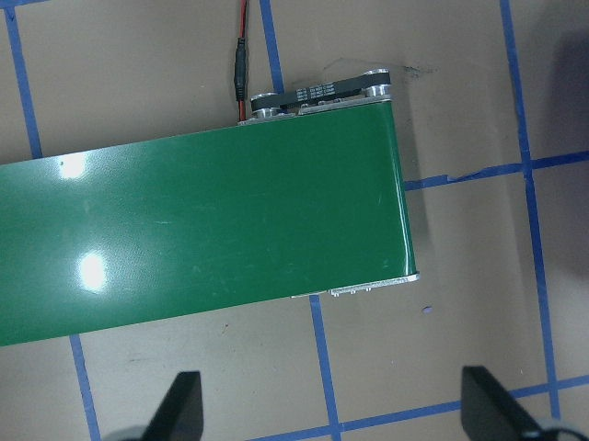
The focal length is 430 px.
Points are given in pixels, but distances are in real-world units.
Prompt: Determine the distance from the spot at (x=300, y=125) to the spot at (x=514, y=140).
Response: ~9.2 in

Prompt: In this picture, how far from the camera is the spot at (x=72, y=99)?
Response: ~16.2 in

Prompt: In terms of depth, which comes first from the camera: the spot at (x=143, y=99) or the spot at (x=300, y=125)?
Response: the spot at (x=300, y=125)

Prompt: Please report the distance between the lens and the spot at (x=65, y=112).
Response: ~16.2 in

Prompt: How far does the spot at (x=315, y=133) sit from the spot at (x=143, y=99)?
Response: ~7.1 in

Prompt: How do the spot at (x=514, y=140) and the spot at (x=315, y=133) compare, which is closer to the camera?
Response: the spot at (x=315, y=133)

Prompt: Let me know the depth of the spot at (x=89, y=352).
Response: ~16.9 in

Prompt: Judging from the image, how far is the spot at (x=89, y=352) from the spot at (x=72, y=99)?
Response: ~9.9 in

